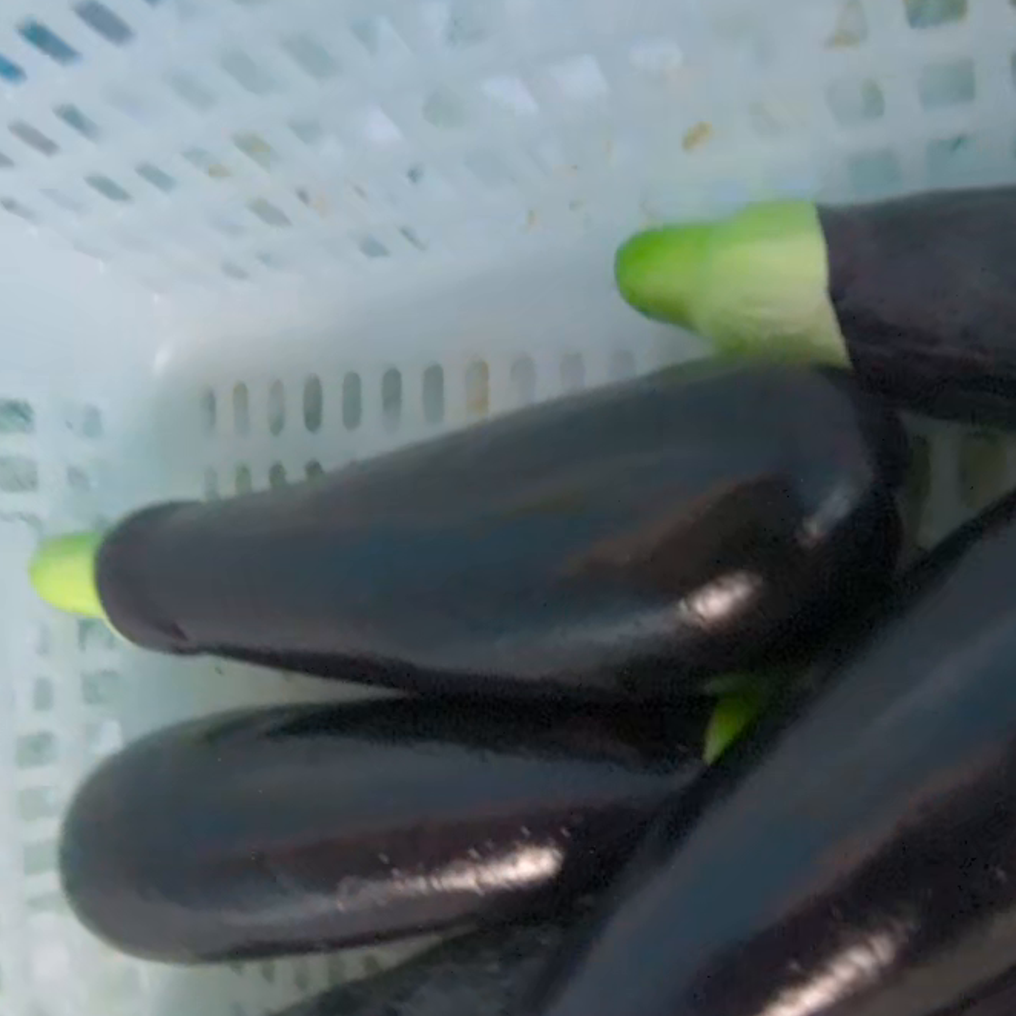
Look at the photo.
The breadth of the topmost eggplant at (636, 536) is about 4 centimeters.
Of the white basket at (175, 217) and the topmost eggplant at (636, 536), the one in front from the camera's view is the topmost eggplant.
